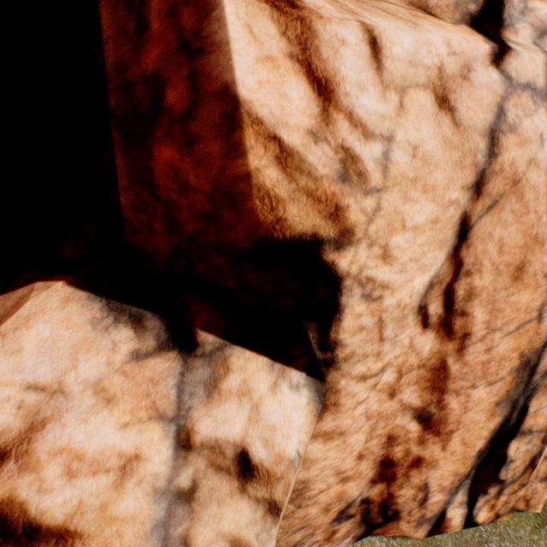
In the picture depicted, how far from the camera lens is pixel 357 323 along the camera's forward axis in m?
2.50

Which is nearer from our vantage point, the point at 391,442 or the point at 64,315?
the point at 64,315

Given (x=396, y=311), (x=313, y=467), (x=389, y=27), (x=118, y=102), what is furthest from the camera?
(x=313, y=467)

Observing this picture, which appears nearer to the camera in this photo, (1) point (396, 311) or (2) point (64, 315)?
(2) point (64, 315)

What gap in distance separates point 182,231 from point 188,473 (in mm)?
1702

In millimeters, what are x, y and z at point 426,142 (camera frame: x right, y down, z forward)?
(1267, -1090, 2271)

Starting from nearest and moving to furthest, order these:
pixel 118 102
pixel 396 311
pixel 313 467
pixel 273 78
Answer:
pixel 273 78 < pixel 118 102 < pixel 396 311 < pixel 313 467

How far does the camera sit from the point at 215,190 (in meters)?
1.82

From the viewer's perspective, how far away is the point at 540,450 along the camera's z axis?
531 centimetres

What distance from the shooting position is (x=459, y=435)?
426cm

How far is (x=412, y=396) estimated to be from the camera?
3594mm

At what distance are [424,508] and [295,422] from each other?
4.51 m

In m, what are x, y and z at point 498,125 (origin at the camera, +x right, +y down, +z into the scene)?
(2.16, -1.42, 2.62)

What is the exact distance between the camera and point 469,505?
5.24 meters

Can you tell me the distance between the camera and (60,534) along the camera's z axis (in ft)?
5.25

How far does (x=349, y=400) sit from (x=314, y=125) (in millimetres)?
2608

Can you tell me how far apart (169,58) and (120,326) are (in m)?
1.92

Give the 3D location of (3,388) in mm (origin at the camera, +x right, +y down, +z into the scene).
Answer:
(-1768, 754, 1793)

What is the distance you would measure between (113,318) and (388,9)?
3588mm

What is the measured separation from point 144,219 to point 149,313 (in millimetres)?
759

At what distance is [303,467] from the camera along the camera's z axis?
3043 millimetres

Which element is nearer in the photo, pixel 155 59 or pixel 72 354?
pixel 155 59

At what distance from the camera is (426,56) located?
7.37 ft
